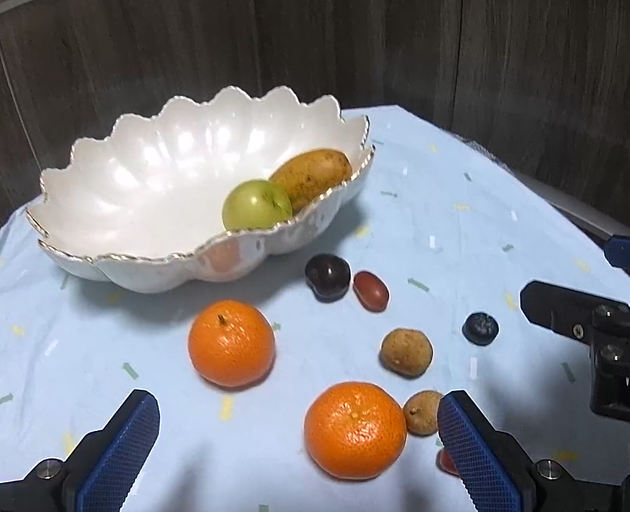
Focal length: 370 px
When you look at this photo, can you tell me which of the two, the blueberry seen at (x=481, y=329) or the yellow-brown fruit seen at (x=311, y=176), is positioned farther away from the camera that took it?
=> yellow-brown fruit
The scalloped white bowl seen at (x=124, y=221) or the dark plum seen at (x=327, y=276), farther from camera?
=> scalloped white bowl
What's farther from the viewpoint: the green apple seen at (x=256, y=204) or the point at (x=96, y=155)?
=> point at (x=96, y=155)
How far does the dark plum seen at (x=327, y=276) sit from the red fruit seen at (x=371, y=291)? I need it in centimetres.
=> 2.8
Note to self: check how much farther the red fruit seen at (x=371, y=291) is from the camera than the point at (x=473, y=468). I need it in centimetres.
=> 14.0
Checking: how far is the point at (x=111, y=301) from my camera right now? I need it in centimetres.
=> 23.0
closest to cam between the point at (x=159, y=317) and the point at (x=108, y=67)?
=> point at (x=159, y=317)
